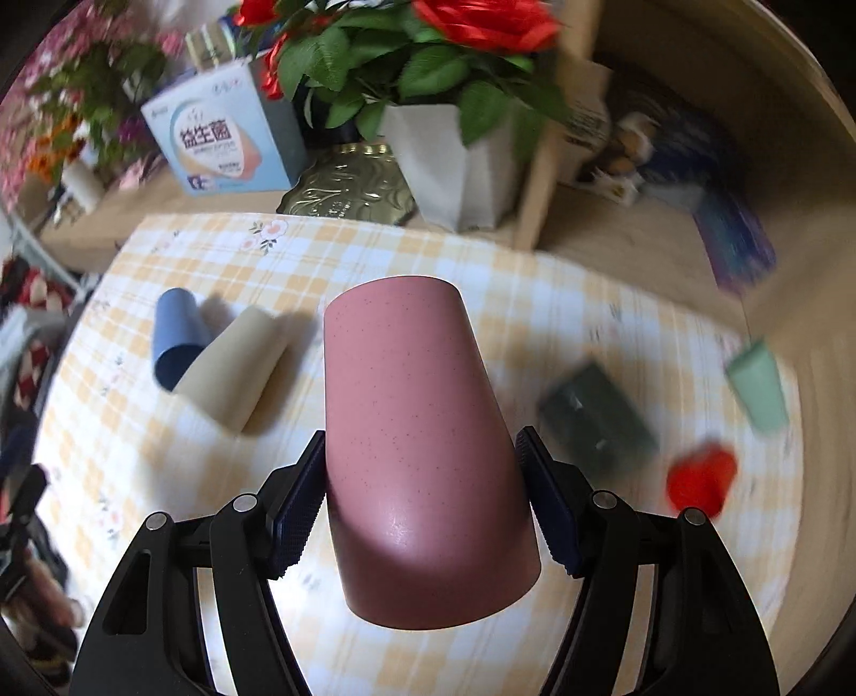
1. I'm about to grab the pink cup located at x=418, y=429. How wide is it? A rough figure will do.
2 inches
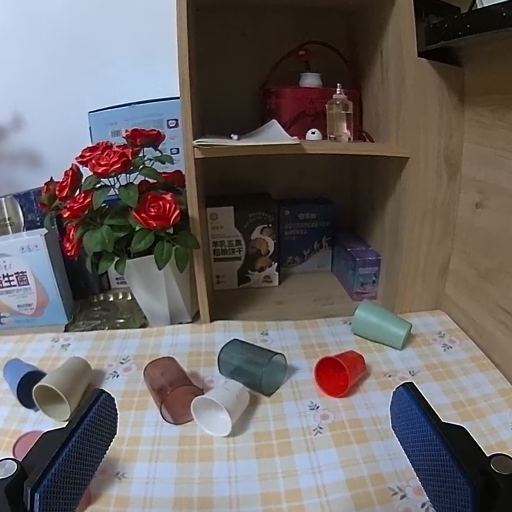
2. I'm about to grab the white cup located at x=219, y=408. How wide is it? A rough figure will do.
2 inches
